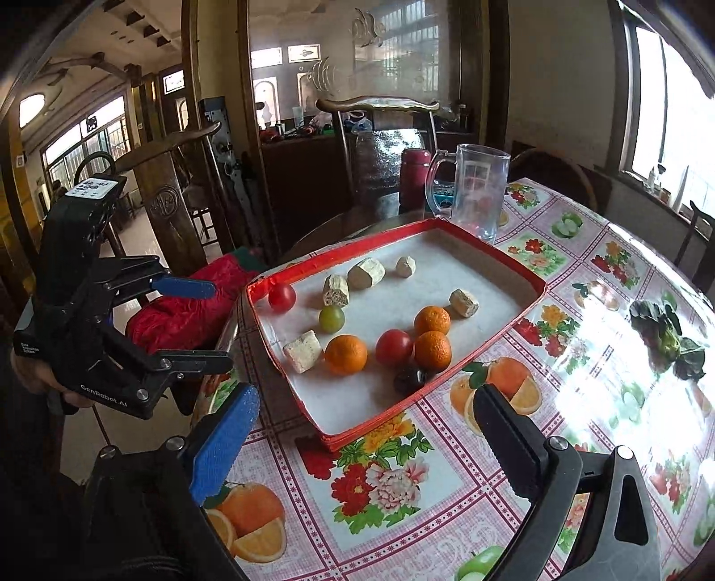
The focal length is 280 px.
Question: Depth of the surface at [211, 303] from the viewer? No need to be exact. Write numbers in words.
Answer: sixty-two centimetres

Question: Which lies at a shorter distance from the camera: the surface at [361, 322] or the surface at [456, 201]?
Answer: the surface at [361, 322]

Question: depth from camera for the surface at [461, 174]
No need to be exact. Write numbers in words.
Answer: thirty-five centimetres

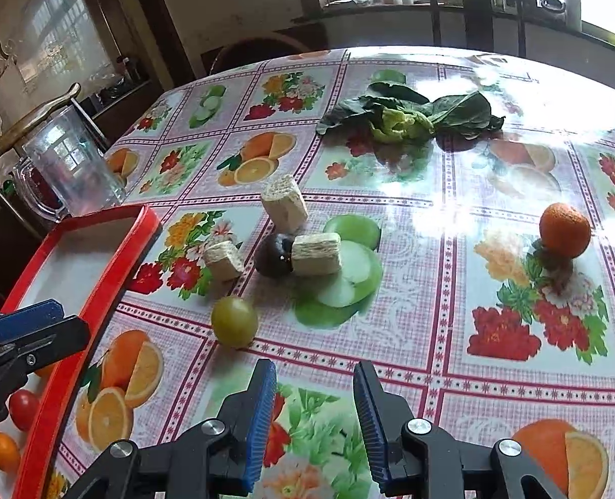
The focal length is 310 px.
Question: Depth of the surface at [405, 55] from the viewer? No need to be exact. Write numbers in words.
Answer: thirty-four centimetres

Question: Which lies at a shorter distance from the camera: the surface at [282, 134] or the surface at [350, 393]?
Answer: the surface at [350, 393]

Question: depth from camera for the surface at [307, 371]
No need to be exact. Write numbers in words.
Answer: fourteen centimetres

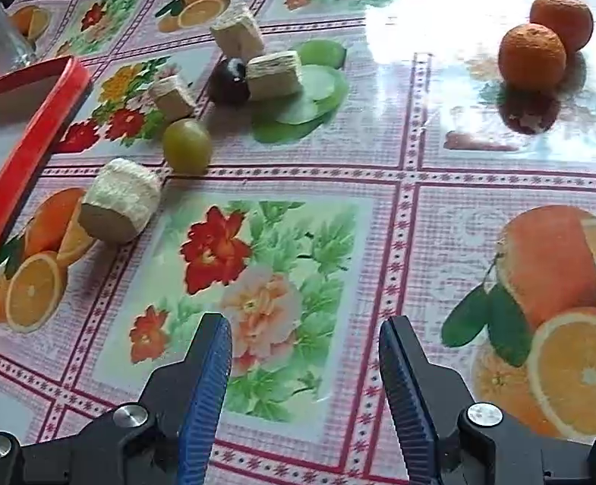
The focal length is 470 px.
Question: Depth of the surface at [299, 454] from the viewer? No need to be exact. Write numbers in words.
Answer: fourteen centimetres

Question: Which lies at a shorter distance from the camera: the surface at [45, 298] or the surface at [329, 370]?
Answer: the surface at [329, 370]

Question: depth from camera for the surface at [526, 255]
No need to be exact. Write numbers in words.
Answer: sixteen centimetres

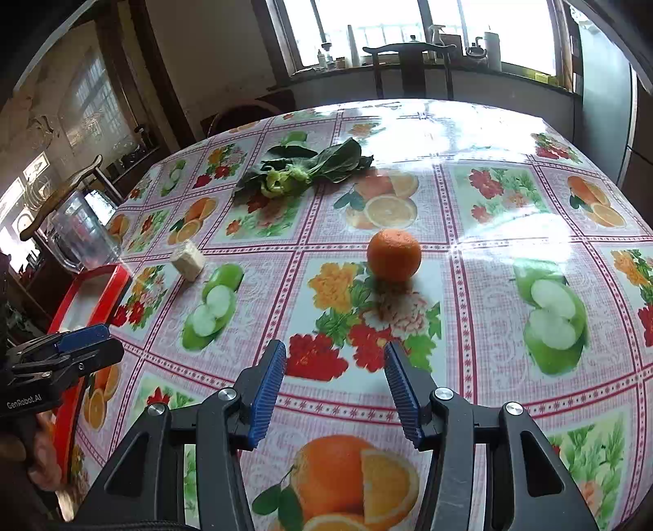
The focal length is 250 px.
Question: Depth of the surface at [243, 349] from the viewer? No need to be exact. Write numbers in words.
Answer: sixteen centimetres

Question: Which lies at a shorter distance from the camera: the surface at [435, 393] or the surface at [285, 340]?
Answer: the surface at [435, 393]

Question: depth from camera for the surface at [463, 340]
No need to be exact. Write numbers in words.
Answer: thirteen centimetres

